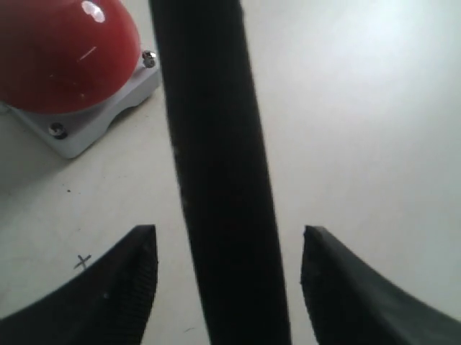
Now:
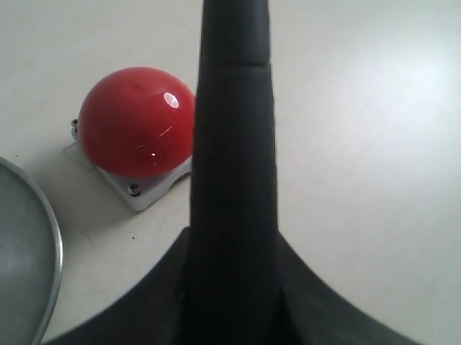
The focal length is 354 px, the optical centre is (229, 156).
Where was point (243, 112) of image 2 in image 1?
moved
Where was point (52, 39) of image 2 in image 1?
out of view
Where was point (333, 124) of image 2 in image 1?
[299, 45]
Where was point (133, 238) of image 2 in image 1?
[68, 190]
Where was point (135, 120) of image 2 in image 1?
[44, 37]
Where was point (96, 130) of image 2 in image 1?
out of view
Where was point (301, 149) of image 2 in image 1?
[264, 75]
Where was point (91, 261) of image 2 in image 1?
[16, 222]
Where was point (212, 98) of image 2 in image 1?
moved
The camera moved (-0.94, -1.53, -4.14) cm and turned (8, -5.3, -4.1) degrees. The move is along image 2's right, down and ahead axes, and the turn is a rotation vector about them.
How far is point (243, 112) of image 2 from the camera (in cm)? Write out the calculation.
In image 1: it moved, so can't triangulate
Estimated depth: about 7.5 cm
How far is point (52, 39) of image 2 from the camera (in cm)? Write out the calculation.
In image 1: out of view, so can't triangulate
Estimated depth: about 35.3 cm
